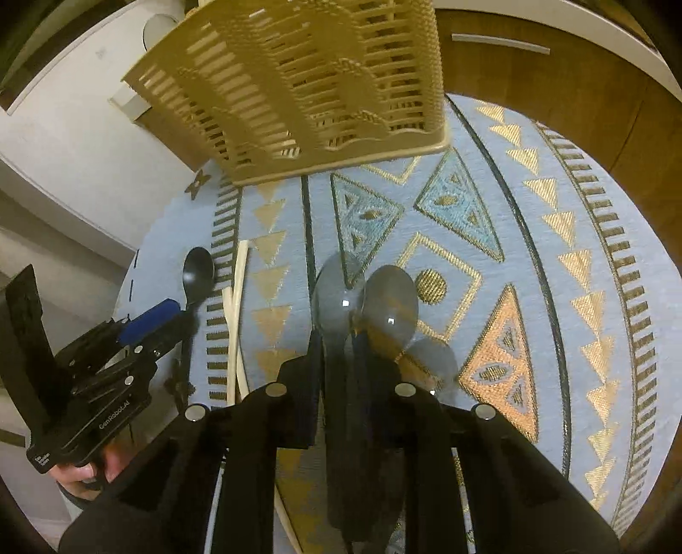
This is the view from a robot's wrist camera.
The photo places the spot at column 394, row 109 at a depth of 5.2 in.
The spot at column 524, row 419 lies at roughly 3.8 in from the camera.
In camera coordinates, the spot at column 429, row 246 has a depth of 5.6 in.
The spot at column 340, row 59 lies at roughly 3.9 in from the camera.
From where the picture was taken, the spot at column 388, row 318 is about 5.2 in away.
